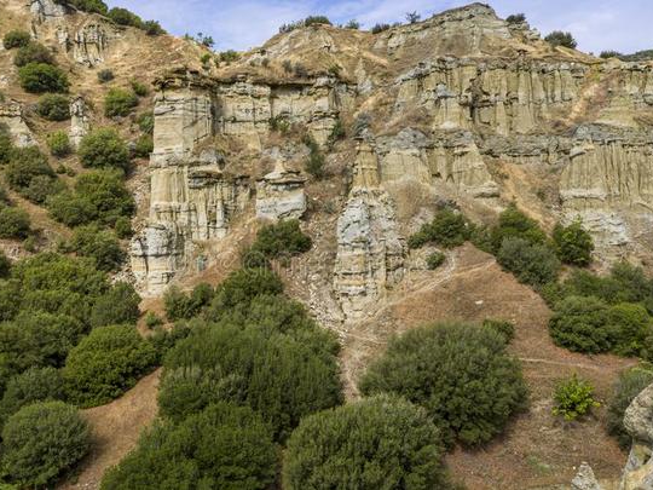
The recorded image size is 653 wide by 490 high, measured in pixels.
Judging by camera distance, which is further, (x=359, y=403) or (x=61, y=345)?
(x=61, y=345)

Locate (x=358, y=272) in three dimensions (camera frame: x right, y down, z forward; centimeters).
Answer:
(181, 158, 2631)

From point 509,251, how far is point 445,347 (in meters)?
11.2

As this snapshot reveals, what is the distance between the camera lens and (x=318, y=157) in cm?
3394

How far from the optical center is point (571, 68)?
36.3m

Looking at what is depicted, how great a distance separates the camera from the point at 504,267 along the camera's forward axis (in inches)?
1047

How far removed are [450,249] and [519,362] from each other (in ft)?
32.8

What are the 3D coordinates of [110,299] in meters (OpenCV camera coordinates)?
(-11.79, 2.97, 24.78)

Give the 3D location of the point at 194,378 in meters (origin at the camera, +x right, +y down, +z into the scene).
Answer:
(-4.77, 4.79, 16.44)

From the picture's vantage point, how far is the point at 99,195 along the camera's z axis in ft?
111

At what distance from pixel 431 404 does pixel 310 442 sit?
16.7ft

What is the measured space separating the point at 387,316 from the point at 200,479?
14487 millimetres

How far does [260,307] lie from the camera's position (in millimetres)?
22993

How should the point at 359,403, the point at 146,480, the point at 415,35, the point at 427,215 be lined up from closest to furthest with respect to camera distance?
the point at 146,480
the point at 359,403
the point at 427,215
the point at 415,35

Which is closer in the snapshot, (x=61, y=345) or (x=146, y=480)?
(x=146, y=480)

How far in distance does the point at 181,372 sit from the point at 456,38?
37.1m

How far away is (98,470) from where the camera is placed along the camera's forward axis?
1612 centimetres

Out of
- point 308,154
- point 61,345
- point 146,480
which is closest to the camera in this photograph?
point 146,480

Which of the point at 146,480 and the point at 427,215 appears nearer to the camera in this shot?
the point at 146,480

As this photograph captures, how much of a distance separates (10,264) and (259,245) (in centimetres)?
1570

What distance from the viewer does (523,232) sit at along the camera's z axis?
2855cm

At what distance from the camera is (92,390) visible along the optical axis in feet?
63.9

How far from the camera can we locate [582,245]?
28.1 meters
